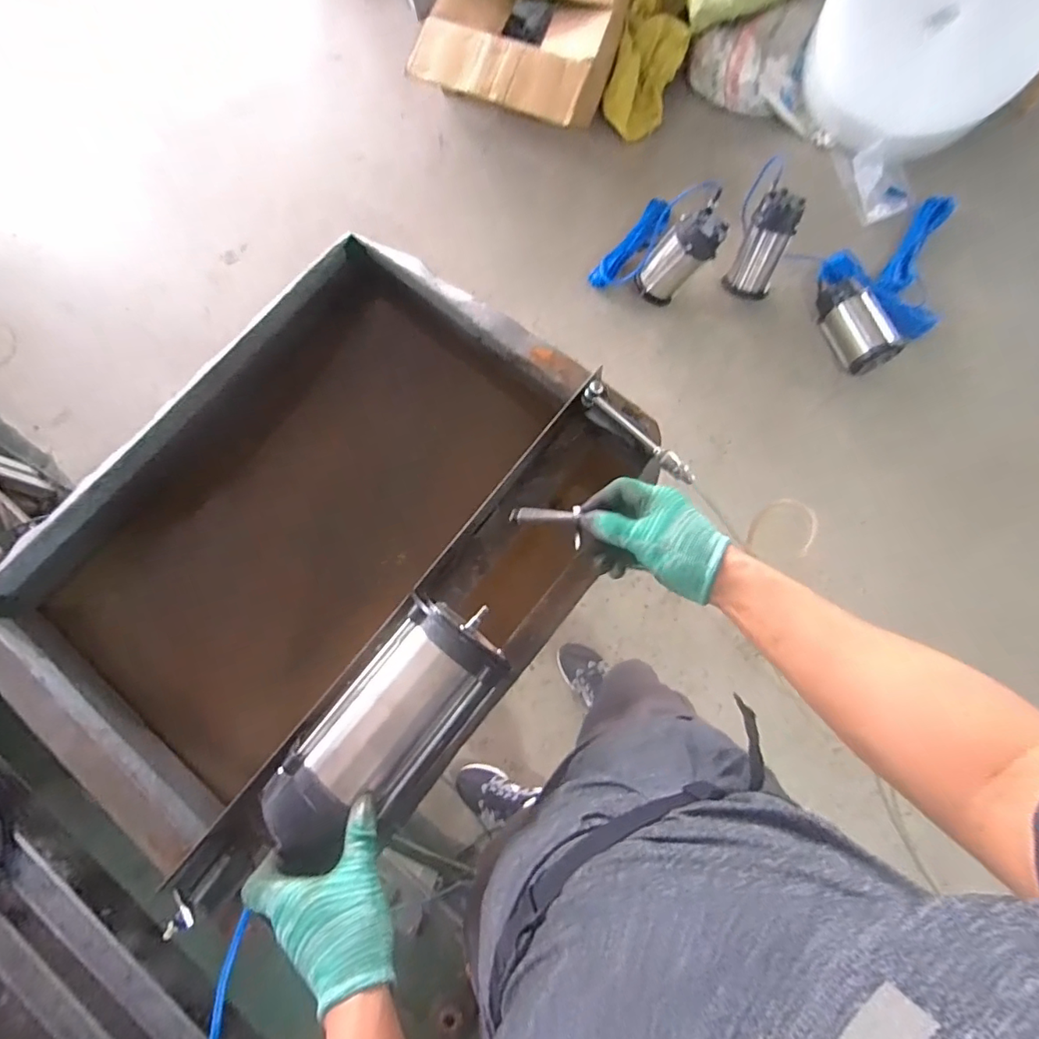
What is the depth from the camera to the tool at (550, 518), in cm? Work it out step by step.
Edge pixels: (511, 513), (581, 544)
Real span parallel to the image plane ≈ 7.7 cm
Span in the image = √((581 - 511)² + (544 - 513)²) = 77 px
Focal length ≈ 510 px
Distance = focal length × real span / span in the image = 510 × 7.7 / 77 = 51.0 cm
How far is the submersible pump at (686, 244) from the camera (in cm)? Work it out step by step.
Edge pixels: (721, 189), (643, 298)
Real span parallel to the image plane ≈ 38.7 cm
Span in the image = √((721 - 643)² + (298 - 189)²) = 134 px
Distance = focal length × real span / span in the image = 510 × 38.7 / 134 = 147.3 cm
